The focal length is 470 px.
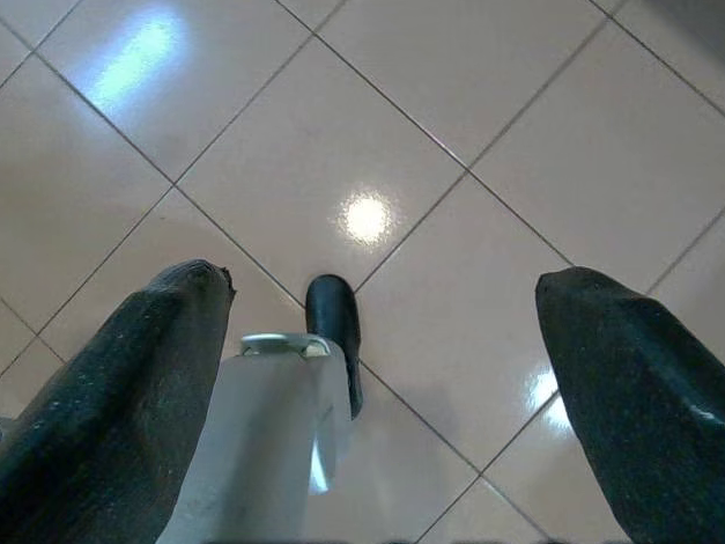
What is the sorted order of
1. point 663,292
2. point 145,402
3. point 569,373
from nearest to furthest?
point 145,402, point 569,373, point 663,292

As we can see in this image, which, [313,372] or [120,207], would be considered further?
[120,207]

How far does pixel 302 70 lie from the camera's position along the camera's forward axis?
61.3cm

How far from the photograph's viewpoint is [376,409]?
0.608 meters

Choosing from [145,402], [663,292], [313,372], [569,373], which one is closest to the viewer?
[145,402]

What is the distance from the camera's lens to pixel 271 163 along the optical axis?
2.024ft

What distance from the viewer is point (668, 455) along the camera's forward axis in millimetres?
63

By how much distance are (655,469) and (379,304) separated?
1.784ft

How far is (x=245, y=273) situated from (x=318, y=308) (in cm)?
11.3

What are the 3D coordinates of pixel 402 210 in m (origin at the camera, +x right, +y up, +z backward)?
(0.052, 0.080, -0.604)

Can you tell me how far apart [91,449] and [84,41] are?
30.20 inches

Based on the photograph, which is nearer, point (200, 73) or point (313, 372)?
point (313, 372)

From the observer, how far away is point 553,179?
592 mm

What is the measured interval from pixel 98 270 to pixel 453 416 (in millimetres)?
518

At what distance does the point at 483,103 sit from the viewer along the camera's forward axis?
0.596 metres

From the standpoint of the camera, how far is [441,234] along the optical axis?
0.601 metres

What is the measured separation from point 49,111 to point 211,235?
0.958 ft

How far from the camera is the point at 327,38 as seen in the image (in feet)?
2.006

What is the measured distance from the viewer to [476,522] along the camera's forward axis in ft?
1.960

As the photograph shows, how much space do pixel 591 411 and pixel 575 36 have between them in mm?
646

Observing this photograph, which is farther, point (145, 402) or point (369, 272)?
point (369, 272)

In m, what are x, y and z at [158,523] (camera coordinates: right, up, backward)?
(-0.031, -0.038, -0.071)

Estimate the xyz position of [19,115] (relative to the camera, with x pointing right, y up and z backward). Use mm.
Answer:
(-481, 219, -651)
